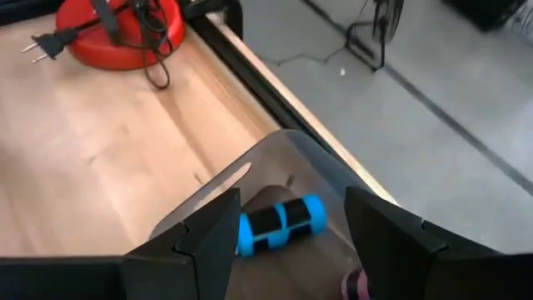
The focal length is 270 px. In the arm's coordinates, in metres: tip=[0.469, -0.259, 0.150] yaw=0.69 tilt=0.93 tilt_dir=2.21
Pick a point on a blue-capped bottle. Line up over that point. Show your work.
Blue-capped bottle: pixel (280, 224)
Spot straight below the gripper: (271, 264)
Error right in the image ≈ 0.003 m
Error up in the image ≈ 0.023 m
Image right, in the arm's axes = (cos(yaw), sin(yaw)) = (cos(0.69), sin(0.69)) = (0.771, 0.637)
Image up, in the arm's axes = (-sin(yaw), cos(yaw)) = (-0.637, 0.771)
Move = error right × image right + error up × image up = 0.003 × (0.771, 0.637) + 0.023 × (-0.637, 0.771) = (-0.012, 0.020) m
Goal = tip + move = (0.469, -0.259) + (-0.012, 0.020) = (0.457, -0.239) m
Distance to move = √((-0.012)² + 0.020²) = 0.023 m
Lined up to begin with (within 0.02 m)? 0.023 ≥ 0.02, so no
